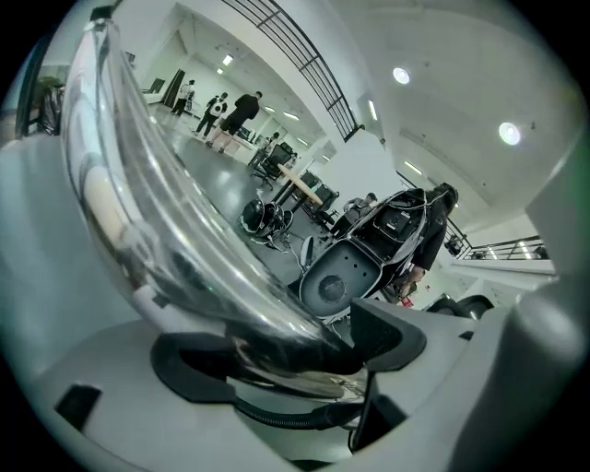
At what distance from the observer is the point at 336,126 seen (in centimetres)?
416.1

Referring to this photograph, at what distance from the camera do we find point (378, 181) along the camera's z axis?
12.616ft

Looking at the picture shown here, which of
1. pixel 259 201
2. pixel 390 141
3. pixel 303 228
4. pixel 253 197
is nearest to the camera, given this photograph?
pixel 259 201

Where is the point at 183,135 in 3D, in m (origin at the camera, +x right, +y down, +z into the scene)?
(-2.554, -2.259, 2.285)

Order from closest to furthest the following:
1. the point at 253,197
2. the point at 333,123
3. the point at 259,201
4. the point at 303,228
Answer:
1. the point at 259,201
2. the point at 253,197
3. the point at 303,228
4. the point at 333,123

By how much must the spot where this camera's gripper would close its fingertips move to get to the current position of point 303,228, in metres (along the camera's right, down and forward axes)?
(0.192, -0.184, 3.042)

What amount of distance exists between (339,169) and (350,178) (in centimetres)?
60.5

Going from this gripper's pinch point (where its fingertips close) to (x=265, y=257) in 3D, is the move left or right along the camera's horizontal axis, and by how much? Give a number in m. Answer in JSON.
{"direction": "left", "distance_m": 0.337}

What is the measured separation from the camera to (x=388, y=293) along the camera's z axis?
0.996 meters

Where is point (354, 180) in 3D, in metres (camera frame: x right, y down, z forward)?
(1.976, -1.788, 4.249)

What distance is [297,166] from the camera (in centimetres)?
459.0

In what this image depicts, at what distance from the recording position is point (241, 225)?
160.7 cm

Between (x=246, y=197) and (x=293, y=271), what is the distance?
1.481m

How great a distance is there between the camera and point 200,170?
1840 millimetres

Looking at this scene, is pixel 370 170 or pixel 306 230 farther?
pixel 370 170

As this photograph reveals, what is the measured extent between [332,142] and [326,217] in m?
2.988

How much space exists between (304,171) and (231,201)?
138.03 inches

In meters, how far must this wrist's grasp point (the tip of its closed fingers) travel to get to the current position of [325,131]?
5.479

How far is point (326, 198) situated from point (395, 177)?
230.0 centimetres

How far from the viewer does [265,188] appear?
3.419 m

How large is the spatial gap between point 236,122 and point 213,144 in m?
0.852

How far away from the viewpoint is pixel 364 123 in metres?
4.791

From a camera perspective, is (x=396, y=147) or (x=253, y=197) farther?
(x=396, y=147)

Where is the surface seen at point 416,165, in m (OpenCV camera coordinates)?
(6.849, -3.876, 5.899)

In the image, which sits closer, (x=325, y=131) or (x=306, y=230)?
(x=306, y=230)

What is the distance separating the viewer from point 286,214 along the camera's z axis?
1.981 m
